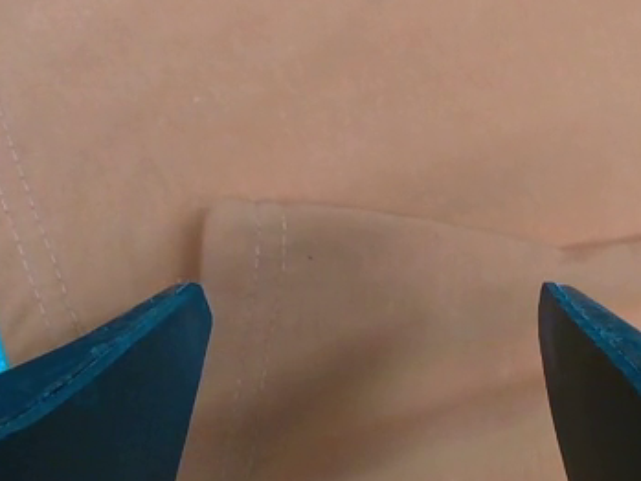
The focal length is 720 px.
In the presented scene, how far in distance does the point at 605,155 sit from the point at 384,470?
0.376 ft

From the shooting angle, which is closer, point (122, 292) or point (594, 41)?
point (122, 292)

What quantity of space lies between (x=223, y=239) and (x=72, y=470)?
0.101m

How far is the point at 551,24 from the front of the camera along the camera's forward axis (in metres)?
0.215

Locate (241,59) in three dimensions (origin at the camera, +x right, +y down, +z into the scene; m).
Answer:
(-0.021, -0.049, 0.198)

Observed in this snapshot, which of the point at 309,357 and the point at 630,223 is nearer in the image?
the point at 309,357

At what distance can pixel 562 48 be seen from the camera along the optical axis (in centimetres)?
21.5

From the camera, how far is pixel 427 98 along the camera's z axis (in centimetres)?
20.6

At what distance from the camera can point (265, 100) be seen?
0.198 metres

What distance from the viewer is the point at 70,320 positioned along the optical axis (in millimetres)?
185

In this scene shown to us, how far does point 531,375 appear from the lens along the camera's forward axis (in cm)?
20.2

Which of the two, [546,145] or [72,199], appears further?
[546,145]

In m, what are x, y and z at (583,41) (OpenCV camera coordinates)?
(0.082, -0.063, 0.216)

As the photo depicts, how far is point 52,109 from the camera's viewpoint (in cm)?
18.9

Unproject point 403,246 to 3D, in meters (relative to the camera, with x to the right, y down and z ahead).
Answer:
(0.023, 0.002, 0.200)

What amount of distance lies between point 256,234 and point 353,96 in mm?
48

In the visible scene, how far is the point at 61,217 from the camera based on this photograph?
0.187m

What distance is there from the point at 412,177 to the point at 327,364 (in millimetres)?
57

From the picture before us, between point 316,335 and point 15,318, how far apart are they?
74 mm

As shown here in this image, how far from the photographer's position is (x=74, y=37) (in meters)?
0.192

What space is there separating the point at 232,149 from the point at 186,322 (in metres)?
0.067
